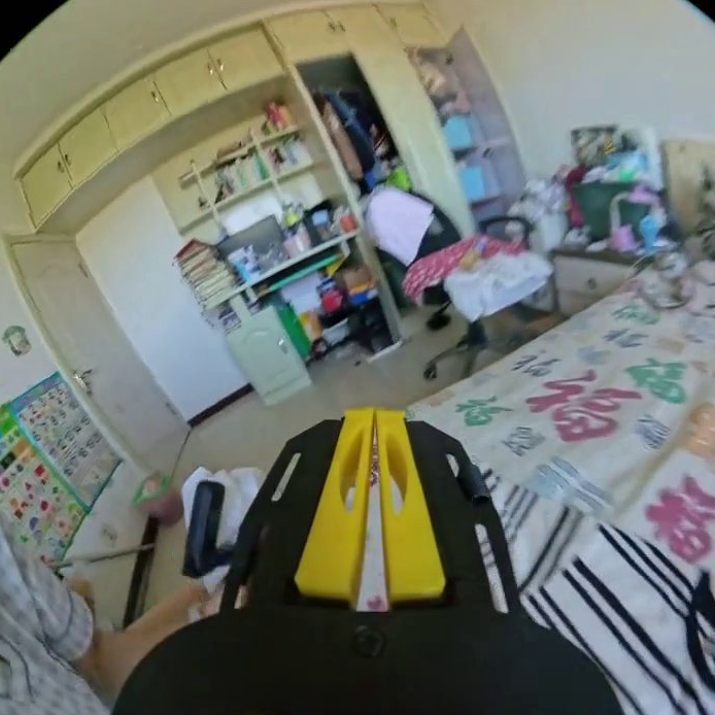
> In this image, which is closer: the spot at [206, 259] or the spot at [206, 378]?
spot at [206, 259]
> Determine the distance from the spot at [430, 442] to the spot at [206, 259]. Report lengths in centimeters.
176.4
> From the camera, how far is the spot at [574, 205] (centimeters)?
103.2
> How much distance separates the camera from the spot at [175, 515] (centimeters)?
117.3
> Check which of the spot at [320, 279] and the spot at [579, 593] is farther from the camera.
spot at [320, 279]
